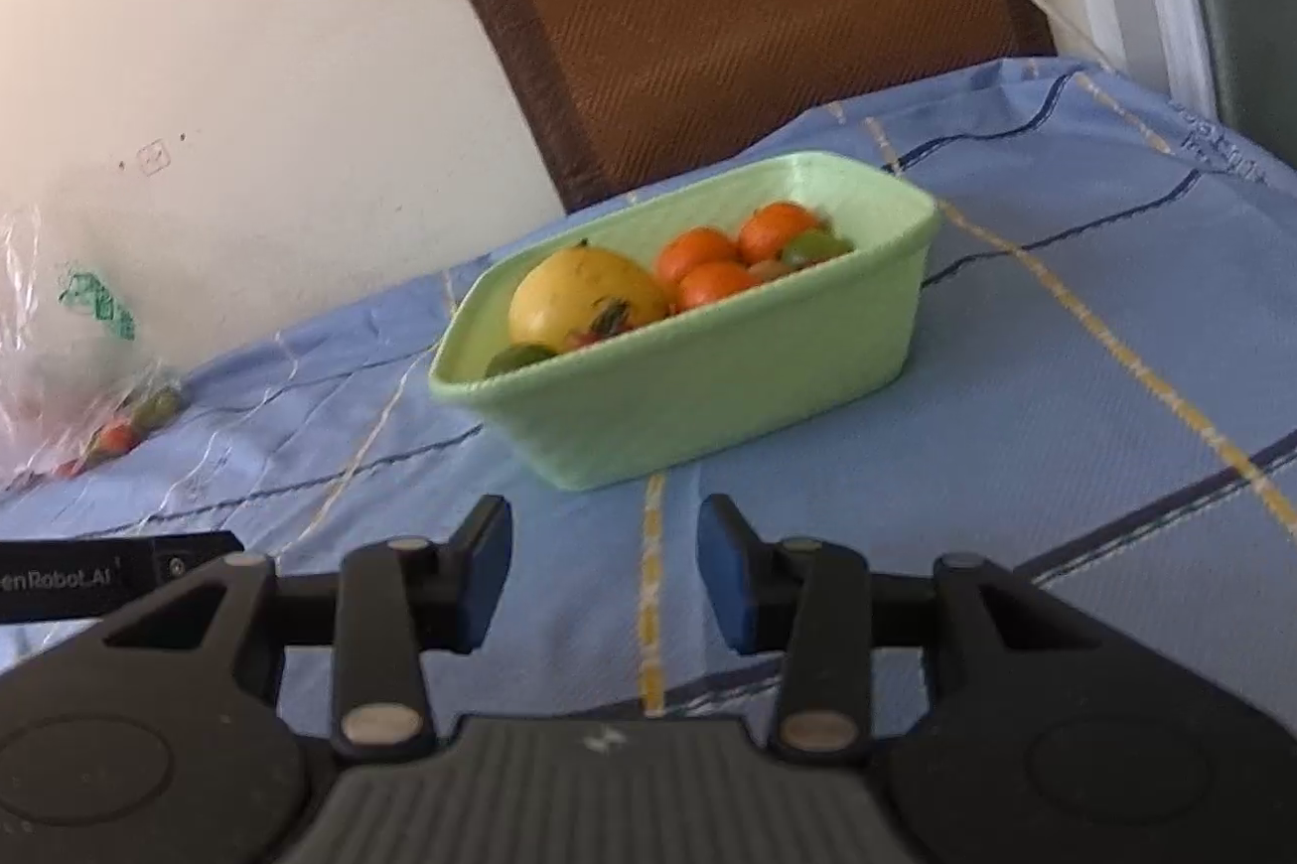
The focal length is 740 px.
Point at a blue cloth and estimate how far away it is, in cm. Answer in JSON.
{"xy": [1015, 442], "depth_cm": 18.3}
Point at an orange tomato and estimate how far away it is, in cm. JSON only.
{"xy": [773, 226], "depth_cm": 32.1}
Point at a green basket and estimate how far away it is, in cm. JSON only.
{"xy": [734, 369], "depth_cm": 21.8}
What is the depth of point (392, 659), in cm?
6.8
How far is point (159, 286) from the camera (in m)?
0.602
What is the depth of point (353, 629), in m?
0.073
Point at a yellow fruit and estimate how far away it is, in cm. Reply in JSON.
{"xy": [579, 294], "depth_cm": 26.6}
